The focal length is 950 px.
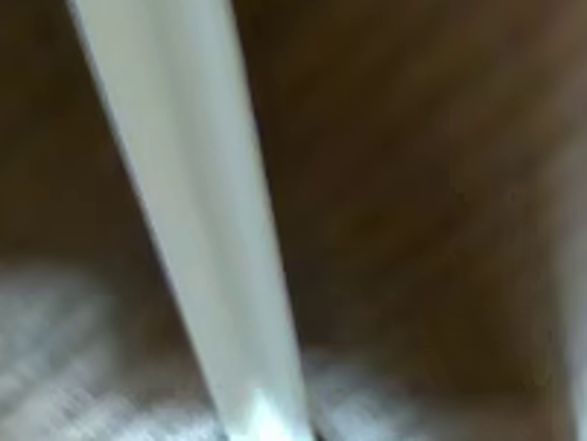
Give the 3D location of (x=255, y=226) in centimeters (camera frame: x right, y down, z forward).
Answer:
(-0.3, 0.1, 8.2)

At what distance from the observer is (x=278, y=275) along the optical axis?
0.085 m

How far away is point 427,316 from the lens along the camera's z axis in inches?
3.50

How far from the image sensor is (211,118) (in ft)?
0.256

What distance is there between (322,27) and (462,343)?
0.033 meters

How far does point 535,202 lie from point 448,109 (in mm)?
12

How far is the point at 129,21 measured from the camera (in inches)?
2.93

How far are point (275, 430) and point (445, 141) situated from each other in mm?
31

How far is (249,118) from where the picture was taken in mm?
79

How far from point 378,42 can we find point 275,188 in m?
0.015

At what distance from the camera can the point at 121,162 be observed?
0.080m

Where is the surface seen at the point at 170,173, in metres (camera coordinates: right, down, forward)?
(-0.010, -0.004, 0.080)

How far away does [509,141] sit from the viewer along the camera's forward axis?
0.273 feet

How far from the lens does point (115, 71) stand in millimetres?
76

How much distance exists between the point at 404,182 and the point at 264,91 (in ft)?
0.049

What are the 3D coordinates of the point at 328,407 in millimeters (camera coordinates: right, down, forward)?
(3, 18, 92)

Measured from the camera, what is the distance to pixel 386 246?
0.282ft

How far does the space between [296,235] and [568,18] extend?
2.9cm
